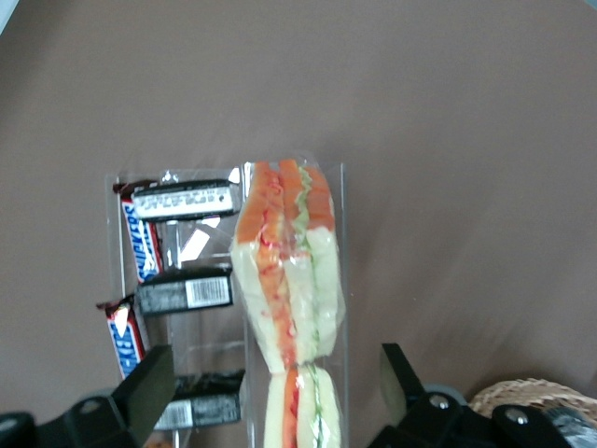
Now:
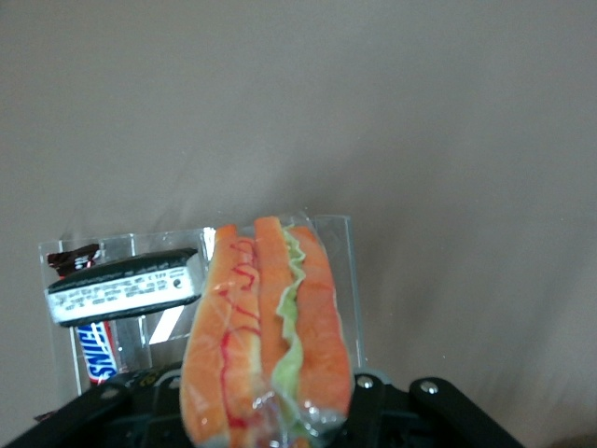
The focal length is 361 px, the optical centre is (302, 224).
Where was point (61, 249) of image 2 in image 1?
[118, 183]
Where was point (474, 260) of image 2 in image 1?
[446, 223]
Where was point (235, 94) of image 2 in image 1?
[267, 71]
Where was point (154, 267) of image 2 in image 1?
[206, 185]
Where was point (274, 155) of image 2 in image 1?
[294, 123]
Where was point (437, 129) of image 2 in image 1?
[427, 113]
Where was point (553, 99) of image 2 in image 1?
[525, 97]
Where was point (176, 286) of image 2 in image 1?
[221, 200]
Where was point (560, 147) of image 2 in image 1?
[526, 137]
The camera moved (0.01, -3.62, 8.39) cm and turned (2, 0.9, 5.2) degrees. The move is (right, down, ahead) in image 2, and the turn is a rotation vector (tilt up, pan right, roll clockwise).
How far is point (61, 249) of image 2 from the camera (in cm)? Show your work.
Match in image 1: (118, 183)
Lens distortion: small
Without the rotation = (118, 183) rotated by (-2, -0.9, -5.2) degrees = (109, 213)
Parallax in x = 109 - 61 = 48 px
Pixels from centre = 109 - 302 = -193 px
Depth = (focal length * move right - pixels from centre * move ahead) / parallax = (361 * 0.01 - (-193) * 8.39) / 48 = (3.61 - (-1619.27)) / 48 = 1622.88 / 48 = 33.8 cm
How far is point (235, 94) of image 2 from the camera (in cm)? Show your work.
Match in image 1: (267, 71)
Lens distortion: small
Without the rotation = (267, 71) rotated by (-2, -0.9, -5.2) degrees = (249, 89)
Parallax in x = 249 - 235 = 14 px
Pixels from centre = 249 - 302 = -53 px
Depth = (focal length * move right - pixels from centre * move ahead) / parallax = (361 * 0.01 - (-53) * 8.39) / 14 = (3.61 - (-444.67)) / 14 = 448.28 / 14 = 32.0 cm
